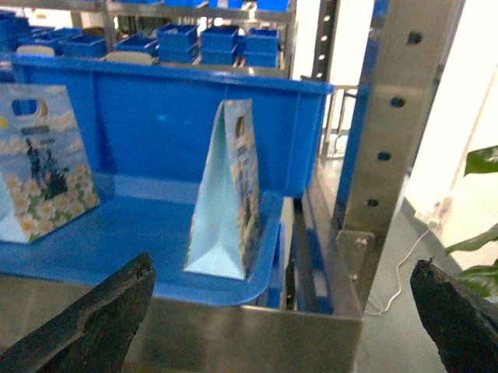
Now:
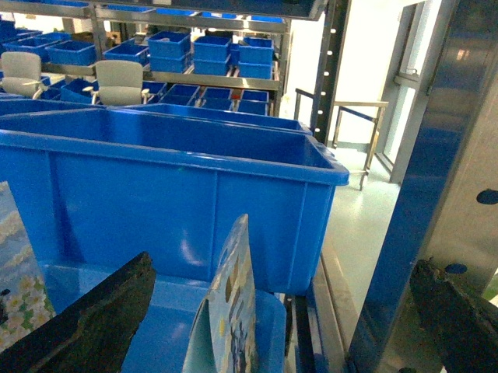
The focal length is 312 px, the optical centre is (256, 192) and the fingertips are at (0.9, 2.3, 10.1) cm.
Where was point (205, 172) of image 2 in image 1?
[217, 88]
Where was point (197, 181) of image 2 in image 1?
[211, 95]
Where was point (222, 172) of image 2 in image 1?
[231, 87]
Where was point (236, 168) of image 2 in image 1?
[243, 81]
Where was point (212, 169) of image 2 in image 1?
[223, 83]
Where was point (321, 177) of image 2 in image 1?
[311, 87]
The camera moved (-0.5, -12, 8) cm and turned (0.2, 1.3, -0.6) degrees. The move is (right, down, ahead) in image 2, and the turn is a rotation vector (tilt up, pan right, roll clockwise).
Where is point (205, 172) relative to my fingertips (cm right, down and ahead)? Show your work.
Match in image 1: (217, 88)
Lens distortion: small
With the camera's turn undone = (217, 88) rotated by (-0.2, -1.3, 0.6) degrees = (211, 88)
Parallax in y = 88 − 172 = -84 px
Pixels from centre = 88 − 192 = -104 px
Depth = (focal length × move down − pixels from centre × move ahead) ÷ parallax = (312 × (-12) − (-104) × 8) ÷ (-84) = (-3744 − (-832)) ÷ (-84) = -2912 ÷ (-84) = 34.7 cm
Right of the camera = (x − centre x) × depth ÷ focal length = (205 − 256) × 34.7 ÷ 312 = -5.7 cm
Down from the camera = (y − centre y) × depth ÷ focal length = (172 − 192) × 34.7 ÷ 312 = -2.2 cm
Offset = (right, down, depth) − fingertips = (-5.7, -2.2, 34.7) − (0.9, 2.3, 10.1) = (-6.6, -4.5, 24.6) cm
Would closing now pinch that exact spot? no
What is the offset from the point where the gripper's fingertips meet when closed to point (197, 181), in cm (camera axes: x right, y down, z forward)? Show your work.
Match in image 1: (211, 95)
Lens distortion: small
With the camera's turn undone = (211, 95) rotated by (-0.2, -1.3, 0.6) degrees = (205, 95)
Parallax in y = 95 − 181 = -86 px
Pixels from centre = 95 − 192 = -97 px
Depth = (focal length × move down − pixels from centre × move ahead) ÷ parallax = (312 × (-12) − (-97) × 8) ÷ (-86) = (-3744 − (-776)) ÷ (-86) = -2968 ÷ (-86) = 34.5 cm
Right of the camera = (x − centre x) × depth ÷ focal length = (197 − 256) × 34.5 ÷ 312 = -6.5 cm
Down from the camera = (y − centre y) × depth ÷ focal length = (181 − 192) × 34.5 ÷ 312 = -1.2 cm
Offset = (right, down, depth) − fingertips = (-6.5, -1.2, 34.5) − (0.9, 2.3, 10.1) = (-7.4, -3.5, 24.4) cm
Would closing now pinch that exact spot? no
